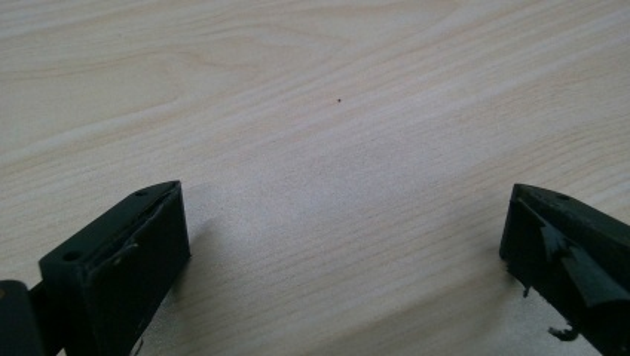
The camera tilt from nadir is 26 deg.
